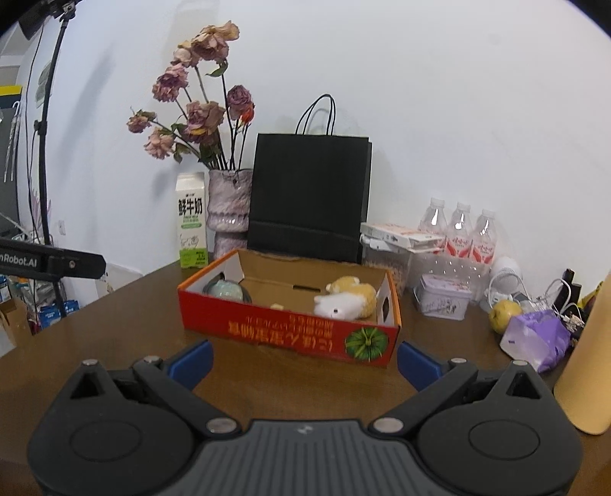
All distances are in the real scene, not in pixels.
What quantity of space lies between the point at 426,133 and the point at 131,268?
1128 mm

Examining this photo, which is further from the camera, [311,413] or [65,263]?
[311,413]

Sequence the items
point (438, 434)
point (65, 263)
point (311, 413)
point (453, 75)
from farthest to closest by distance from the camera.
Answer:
point (453, 75), point (311, 413), point (65, 263), point (438, 434)

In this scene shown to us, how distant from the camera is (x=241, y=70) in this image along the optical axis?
61.5cm

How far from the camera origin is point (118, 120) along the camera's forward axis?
0.806 meters

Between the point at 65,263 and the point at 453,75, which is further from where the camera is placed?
the point at 453,75

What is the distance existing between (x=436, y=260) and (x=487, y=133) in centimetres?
32.5

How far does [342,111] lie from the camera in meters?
0.584

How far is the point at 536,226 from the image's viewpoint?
0.503 meters

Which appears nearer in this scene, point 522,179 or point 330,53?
point 522,179

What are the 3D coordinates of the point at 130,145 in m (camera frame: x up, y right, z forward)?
(0.480, -0.644, 0.820)

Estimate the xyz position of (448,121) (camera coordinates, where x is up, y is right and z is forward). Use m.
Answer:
(0.345, 0.319, 0.509)

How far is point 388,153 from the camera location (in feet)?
1.918

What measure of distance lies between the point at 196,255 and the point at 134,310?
0.798 ft

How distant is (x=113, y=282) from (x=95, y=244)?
8.50 inches

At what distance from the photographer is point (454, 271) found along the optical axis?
569 millimetres

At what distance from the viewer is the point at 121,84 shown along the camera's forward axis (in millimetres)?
749

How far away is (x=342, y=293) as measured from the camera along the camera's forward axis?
18.92 inches

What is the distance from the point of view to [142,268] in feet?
3.231

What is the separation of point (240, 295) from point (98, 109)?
45.48 inches

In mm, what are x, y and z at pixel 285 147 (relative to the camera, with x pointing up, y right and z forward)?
(271, -42, 553)

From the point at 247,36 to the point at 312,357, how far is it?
32.39 inches

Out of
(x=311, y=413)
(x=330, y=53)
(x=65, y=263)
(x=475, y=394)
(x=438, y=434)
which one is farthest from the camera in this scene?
(x=330, y=53)
